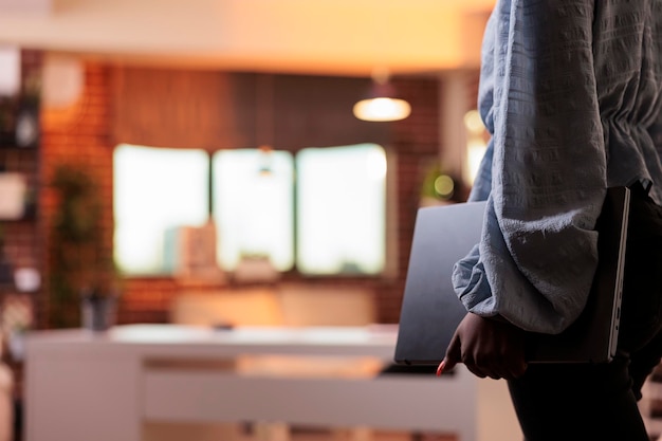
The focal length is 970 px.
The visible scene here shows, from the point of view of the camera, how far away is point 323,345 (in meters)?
3.96

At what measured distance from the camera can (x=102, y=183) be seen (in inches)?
297

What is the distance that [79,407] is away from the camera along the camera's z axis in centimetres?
417

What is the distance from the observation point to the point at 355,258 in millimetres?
8117

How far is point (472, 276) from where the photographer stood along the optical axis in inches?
41.8

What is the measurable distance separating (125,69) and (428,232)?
22.0 feet

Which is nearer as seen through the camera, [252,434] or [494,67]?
[494,67]

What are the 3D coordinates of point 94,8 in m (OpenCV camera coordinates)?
(-1.46, -1.30, 5.99)

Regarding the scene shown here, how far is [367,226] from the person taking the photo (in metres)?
8.07

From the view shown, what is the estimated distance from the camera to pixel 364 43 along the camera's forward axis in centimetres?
624

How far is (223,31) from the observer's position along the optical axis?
614 centimetres

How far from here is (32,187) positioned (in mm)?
6422

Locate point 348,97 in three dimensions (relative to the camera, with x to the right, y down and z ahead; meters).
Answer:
(0.14, -1.00, 7.94)

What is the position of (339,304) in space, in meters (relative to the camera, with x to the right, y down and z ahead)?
(0.07, 0.64, 7.46)

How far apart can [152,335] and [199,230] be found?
292 centimetres

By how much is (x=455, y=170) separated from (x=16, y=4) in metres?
3.45

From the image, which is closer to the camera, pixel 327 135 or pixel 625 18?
pixel 625 18

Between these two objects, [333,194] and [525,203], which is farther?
[333,194]

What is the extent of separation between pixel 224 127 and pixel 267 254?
1.08 metres

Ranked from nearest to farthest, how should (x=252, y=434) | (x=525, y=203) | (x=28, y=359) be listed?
(x=525, y=203)
(x=28, y=359)
(x=252, y=434)

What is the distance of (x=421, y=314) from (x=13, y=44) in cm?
534

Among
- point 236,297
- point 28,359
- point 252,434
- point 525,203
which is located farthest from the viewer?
point 236,297

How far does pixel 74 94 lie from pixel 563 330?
19.8 feet
